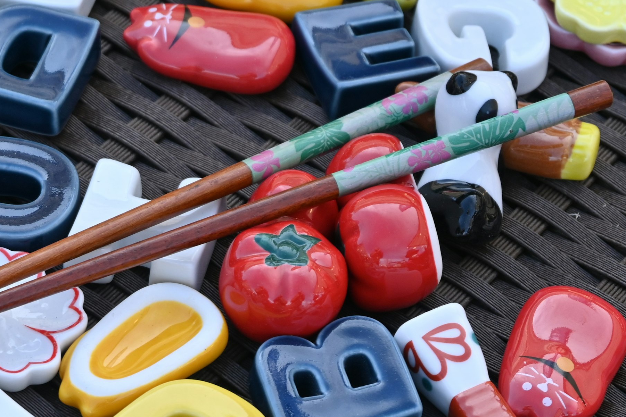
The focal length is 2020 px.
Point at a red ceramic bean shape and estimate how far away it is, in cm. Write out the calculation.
Position in the image: (213, 46)
Edge pixels: (125, 30), (293, 60)
Apparent size = √((293 − 125)² + (60 − 30)²) = 171 px
Real size ≈ 4.7 cm
Distance from the camera = focal length × real size / apparent size = 2020 × 4.7 / 171 = 55.5 cm
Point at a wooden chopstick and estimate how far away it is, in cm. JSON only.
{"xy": [249, 215], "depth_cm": 49.8}
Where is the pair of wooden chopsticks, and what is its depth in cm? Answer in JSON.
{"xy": [198, 234], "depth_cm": 49.7}
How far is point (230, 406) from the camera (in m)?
0.487
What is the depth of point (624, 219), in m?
0.536
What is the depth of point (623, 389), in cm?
50.6
